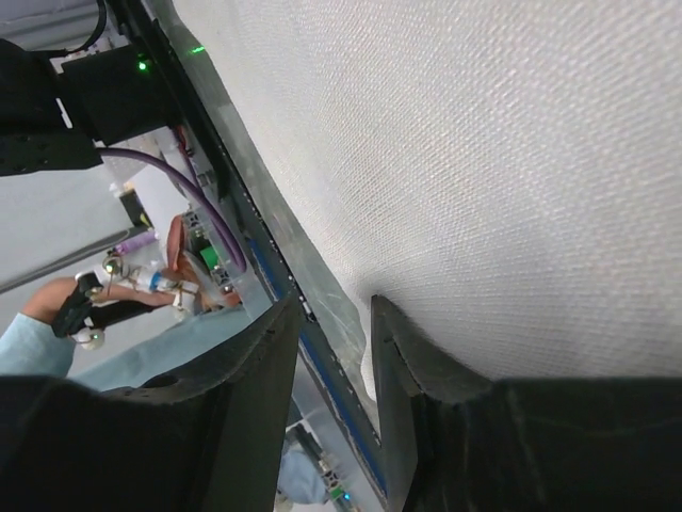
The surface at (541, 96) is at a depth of 6.1 centimetres.
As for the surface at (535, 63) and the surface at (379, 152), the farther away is the surface at (379, 152).
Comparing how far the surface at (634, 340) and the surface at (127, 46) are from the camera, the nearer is the surface at (634, 340).
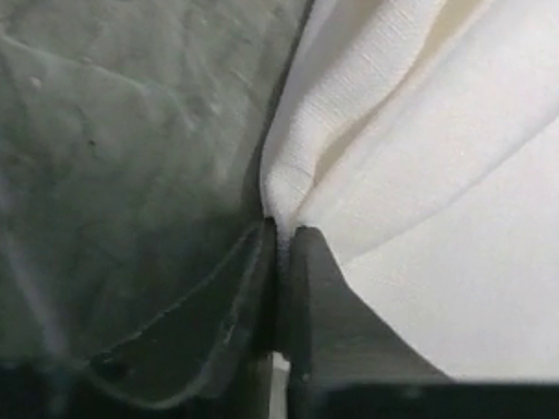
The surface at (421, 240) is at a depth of 18.5 centimetres.
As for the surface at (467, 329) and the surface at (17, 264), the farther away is the surface at (467, 329).
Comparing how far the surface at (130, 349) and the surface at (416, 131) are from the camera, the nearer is the surface at (130, 349).
